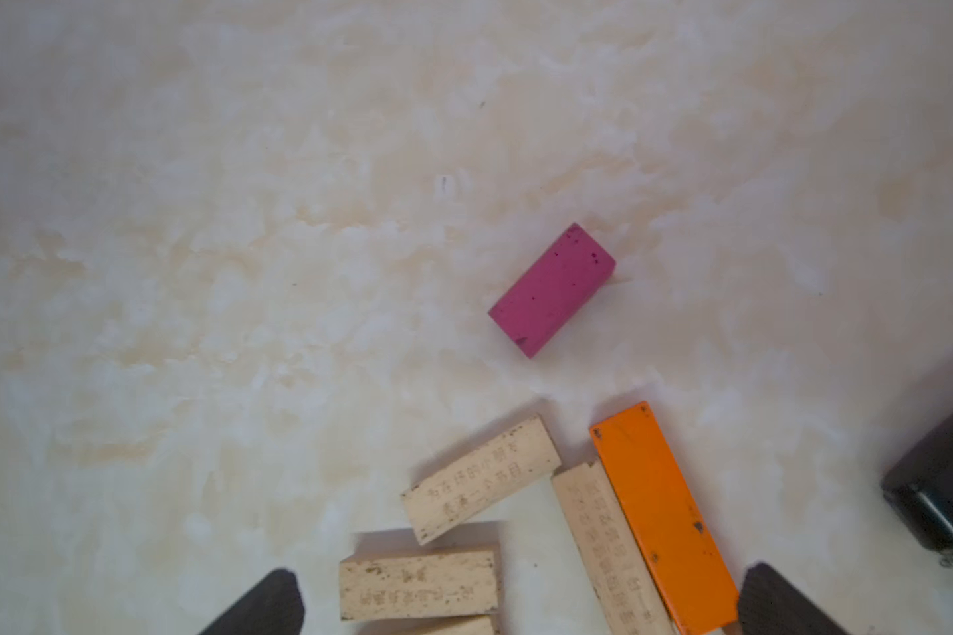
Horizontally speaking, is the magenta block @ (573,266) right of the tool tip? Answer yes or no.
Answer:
Yes.
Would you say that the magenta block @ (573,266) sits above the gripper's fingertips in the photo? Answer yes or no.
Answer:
Yes.
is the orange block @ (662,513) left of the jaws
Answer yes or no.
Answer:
No.
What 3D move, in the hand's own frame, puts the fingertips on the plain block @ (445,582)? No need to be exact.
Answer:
1 in to the left, then 4 in down, then 3 in forward.
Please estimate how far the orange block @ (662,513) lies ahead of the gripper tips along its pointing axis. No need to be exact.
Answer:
About 3 in.
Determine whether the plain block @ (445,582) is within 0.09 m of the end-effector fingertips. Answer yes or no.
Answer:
No.
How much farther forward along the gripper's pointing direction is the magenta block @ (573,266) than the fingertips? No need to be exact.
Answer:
About 6 in.
